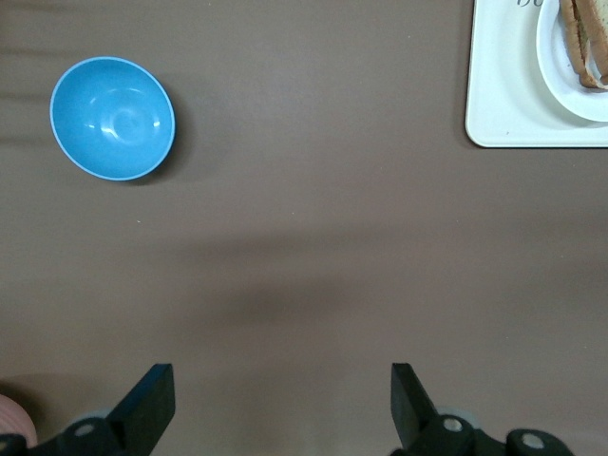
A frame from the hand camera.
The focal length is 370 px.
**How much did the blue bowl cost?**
The photo can't tell me what the bowl cost.

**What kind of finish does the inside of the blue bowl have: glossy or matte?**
Glossy, with bright reflections

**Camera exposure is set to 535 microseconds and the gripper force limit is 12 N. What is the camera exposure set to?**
535 microseconds

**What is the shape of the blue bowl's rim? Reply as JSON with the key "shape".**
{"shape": "round"}

**Who's farther from the camera here, the bread @ (x=581, y=43) or point (x=564, y=247)?**
point (x=564, y=247)

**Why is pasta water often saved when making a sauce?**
Its starch helps thicken the sauce and makes it cling to the pasta.

